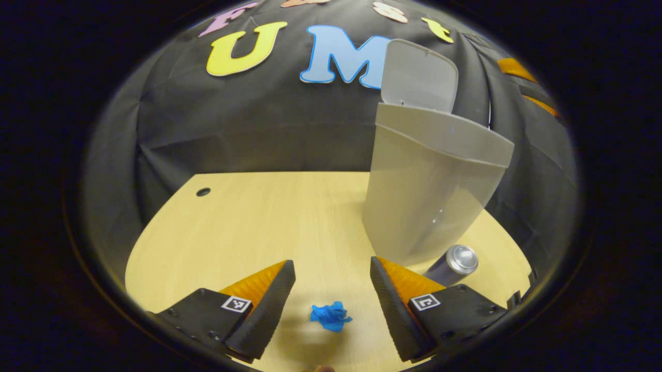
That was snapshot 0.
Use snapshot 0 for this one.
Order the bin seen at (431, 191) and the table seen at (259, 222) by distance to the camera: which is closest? bin
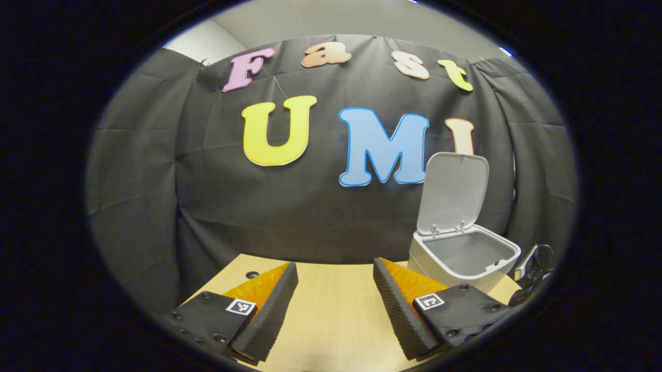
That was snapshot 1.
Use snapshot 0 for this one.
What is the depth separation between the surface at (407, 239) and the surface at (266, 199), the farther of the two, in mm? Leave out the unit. 239
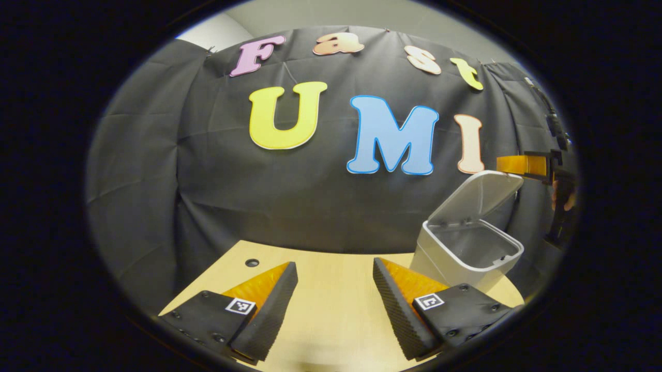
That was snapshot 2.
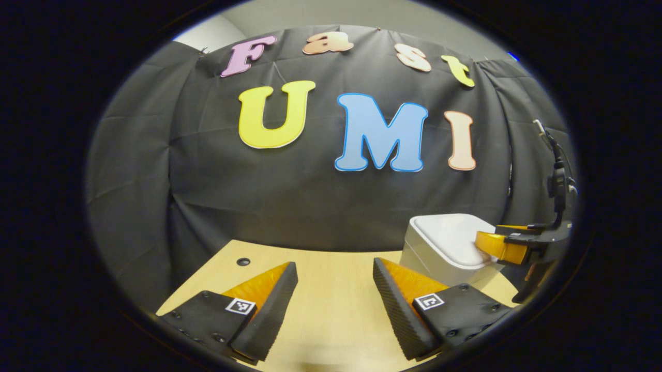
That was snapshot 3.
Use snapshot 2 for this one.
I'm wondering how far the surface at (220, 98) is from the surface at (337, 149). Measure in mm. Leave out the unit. 671
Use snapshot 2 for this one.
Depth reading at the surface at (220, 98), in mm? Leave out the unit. 553
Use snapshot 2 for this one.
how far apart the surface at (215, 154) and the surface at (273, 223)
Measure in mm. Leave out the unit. 447
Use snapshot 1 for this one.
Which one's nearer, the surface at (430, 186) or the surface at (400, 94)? surface at (430, 186)
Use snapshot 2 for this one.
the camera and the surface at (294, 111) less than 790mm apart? Yes.
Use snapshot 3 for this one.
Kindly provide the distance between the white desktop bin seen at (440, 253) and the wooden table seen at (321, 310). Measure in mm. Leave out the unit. 356
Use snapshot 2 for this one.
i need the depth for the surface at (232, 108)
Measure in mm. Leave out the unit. 567
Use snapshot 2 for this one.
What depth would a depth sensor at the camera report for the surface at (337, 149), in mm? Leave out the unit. 586
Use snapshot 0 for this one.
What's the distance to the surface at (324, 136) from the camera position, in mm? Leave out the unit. 575
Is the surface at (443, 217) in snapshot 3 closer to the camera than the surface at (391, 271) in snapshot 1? No.
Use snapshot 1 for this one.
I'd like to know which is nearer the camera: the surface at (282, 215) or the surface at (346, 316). surface at (346, 316)
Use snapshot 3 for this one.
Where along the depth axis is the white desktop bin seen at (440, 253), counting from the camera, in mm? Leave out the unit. 202
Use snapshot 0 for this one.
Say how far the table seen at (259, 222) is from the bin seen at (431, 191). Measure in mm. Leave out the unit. 357
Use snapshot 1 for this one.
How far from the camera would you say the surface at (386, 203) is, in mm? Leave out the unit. 617
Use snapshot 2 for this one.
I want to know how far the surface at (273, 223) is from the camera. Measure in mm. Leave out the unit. 656
